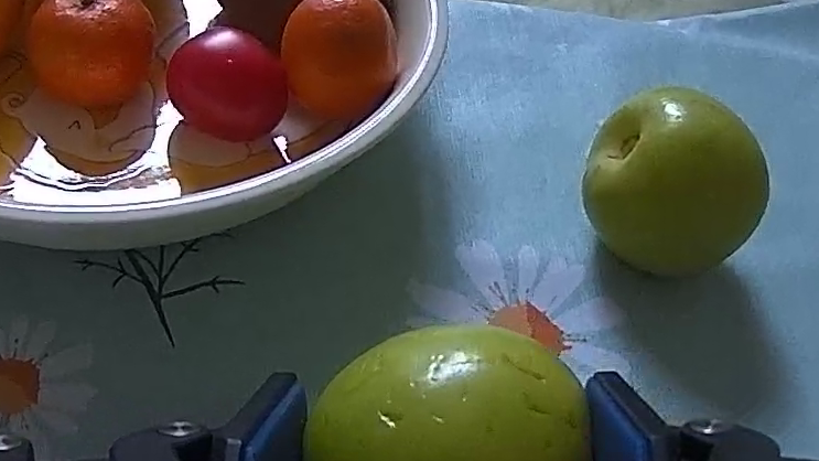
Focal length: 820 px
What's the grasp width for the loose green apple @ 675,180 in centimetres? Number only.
5.3
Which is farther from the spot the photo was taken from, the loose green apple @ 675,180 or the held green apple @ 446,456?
loose green apple
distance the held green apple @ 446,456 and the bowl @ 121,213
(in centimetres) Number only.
9.0
